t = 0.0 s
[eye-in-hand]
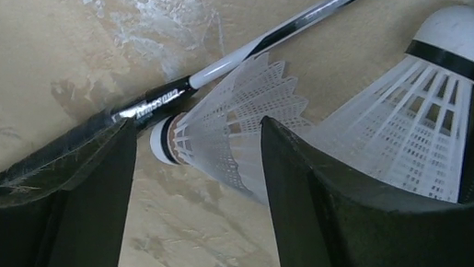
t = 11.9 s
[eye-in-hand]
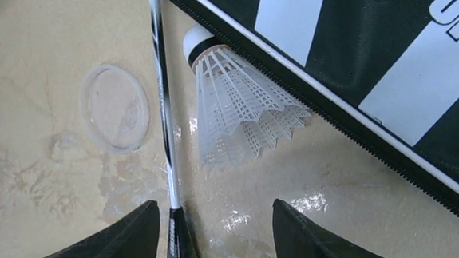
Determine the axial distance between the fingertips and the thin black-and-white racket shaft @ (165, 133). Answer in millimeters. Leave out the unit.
71

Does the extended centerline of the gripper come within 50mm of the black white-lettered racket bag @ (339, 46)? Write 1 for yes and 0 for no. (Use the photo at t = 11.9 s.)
0

